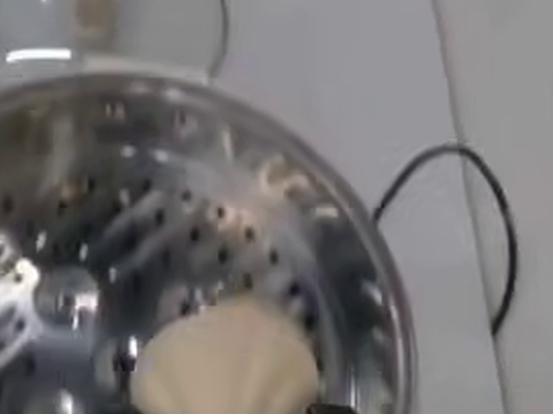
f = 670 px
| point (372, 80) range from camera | 73 cm |
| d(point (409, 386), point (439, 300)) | 29 cm |
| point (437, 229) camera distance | 66 cm |
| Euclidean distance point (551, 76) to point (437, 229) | 16 cm |
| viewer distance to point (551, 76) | 59 cm |
